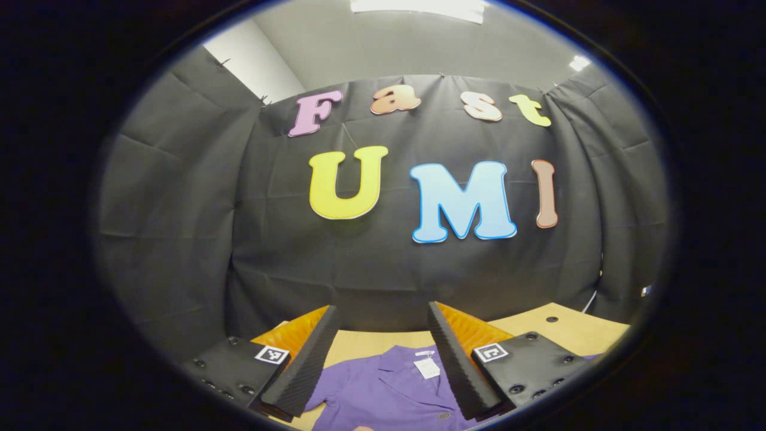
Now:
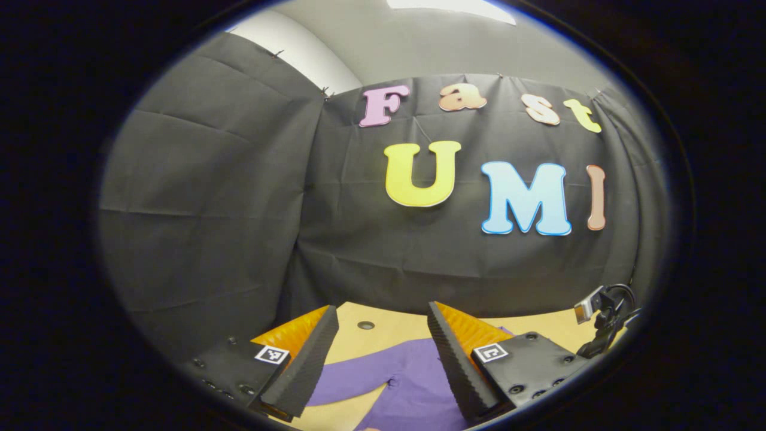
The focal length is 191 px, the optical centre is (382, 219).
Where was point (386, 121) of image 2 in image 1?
[315, 129]
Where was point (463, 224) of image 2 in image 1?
[393, 235]
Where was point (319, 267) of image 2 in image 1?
[255, 288]
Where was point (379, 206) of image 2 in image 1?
[306, 221]
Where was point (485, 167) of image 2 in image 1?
[414, 171]
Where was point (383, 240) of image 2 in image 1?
[310, 257]
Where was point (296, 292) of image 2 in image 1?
[240, 311]
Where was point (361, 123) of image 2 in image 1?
[290, 133]
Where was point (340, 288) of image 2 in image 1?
[278, 308]
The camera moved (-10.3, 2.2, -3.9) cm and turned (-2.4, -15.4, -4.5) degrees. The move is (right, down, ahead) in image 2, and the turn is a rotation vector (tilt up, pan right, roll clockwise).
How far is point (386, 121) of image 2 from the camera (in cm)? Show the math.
Match in image 1: (315, 129)
Lens distortion: too large to triangulate
Depth by eye: about 100.8 cm
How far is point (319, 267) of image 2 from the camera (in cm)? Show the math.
Match in image 1: (255, 288)
Lens distortion: too large to triangulate
Depth by eye: about 93.6 cm
